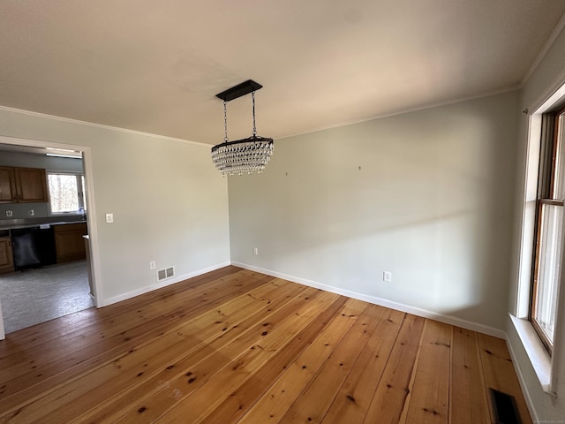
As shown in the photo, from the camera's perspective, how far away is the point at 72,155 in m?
5.18

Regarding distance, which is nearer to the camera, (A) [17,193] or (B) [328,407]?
(B) [328,407]

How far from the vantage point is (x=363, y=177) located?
9.80ft

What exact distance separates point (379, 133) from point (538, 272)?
6.42 ft

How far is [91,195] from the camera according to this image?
293 cm

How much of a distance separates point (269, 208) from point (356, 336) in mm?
2323

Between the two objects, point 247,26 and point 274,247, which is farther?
point 274,247

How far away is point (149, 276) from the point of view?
11.6 ft

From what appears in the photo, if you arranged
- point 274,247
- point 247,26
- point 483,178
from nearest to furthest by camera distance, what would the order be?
point 247,26, point 483,178, point 274,247

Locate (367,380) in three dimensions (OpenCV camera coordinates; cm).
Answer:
(68, 134, 183)

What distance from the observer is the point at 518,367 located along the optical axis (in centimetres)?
182

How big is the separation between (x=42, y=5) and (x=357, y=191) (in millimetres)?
2978

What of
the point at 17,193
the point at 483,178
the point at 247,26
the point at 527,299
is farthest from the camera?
the point at 17,193

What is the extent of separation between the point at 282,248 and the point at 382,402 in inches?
98.7

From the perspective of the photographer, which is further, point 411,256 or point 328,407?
point 411,256

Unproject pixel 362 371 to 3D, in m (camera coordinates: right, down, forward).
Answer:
(0.67, 1.34, 1.92)

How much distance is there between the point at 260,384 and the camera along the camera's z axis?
180 cm

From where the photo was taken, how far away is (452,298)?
2510 mm

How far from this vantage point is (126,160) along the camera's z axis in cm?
323

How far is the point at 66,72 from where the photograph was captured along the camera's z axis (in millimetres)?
1673

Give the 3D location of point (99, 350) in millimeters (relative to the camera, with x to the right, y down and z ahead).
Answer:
(-1773, 1337, 2219)

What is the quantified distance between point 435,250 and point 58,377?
375 cm

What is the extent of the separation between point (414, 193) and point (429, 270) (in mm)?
906
